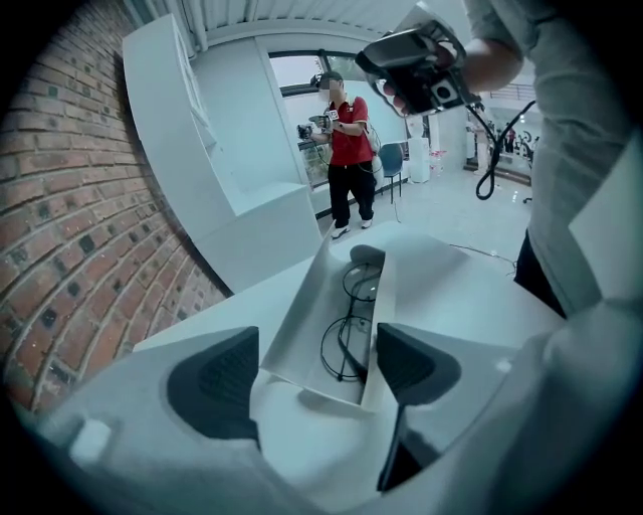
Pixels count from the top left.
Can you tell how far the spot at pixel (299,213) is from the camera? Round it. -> Roughly 74 centimetres from the viewpoint.
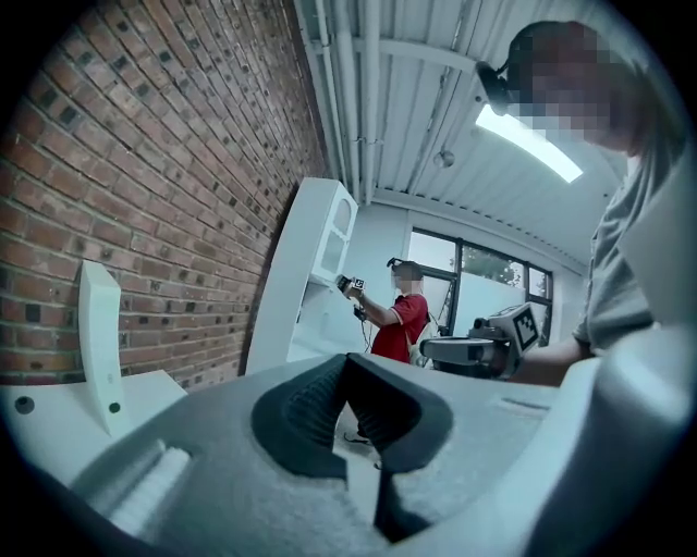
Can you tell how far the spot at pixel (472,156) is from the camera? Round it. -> Roughly 131 centimetres from the viewpoint.
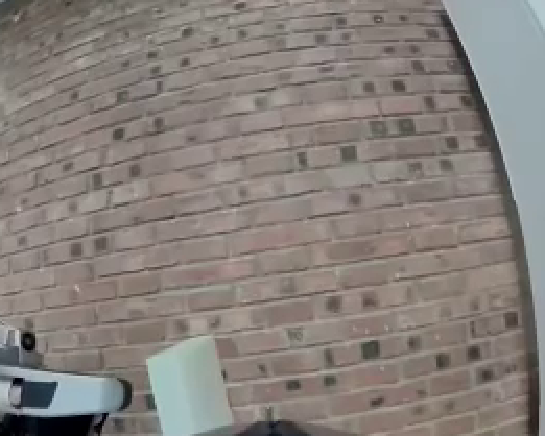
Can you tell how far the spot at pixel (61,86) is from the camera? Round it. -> Roughly 89 centimetres from the viewpoint.
